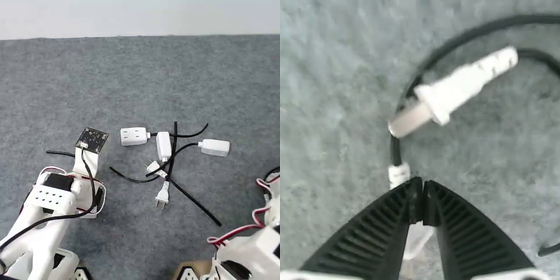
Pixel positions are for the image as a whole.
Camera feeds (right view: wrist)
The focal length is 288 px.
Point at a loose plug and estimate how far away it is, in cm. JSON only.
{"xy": [459, 83], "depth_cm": 10.6}
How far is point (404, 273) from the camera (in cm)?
15.6
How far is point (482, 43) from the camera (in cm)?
11.2
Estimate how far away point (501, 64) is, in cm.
11.0
